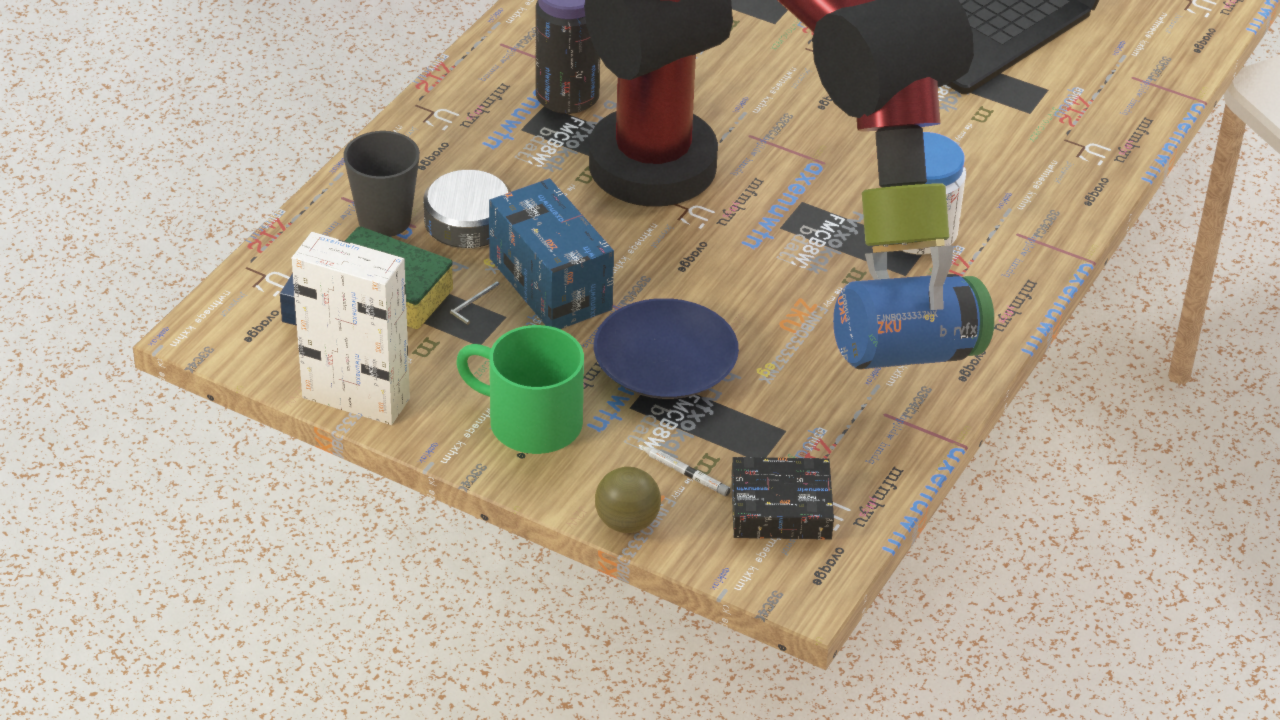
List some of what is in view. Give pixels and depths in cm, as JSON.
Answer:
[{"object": "box", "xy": [351, 327], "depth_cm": 243.8}, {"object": "jar", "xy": [909, 322], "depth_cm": 242.1}]

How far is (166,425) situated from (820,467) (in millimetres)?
1224

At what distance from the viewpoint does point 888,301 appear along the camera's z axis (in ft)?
7.936

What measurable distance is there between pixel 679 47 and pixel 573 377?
37.0cm

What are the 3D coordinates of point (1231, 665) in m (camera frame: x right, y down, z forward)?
(0.669, 0.345, 3.180)

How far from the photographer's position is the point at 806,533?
240.7cm

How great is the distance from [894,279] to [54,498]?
1.286m

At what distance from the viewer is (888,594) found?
3.246 meters

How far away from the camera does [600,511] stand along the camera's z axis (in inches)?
94.03

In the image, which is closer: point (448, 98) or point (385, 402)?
point (385, 402)

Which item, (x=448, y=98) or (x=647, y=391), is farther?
(x=448, y=98)

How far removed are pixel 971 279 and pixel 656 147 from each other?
38.9 centimetres

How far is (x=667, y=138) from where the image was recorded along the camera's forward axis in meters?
2.708

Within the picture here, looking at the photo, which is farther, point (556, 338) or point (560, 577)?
point (560, 577)

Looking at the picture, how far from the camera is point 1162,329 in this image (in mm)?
3595

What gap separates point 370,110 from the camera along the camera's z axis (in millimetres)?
3884

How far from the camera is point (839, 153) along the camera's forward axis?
2802 millimetres

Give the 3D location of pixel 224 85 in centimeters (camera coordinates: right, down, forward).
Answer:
(-57.9, -38.2, 391.7)
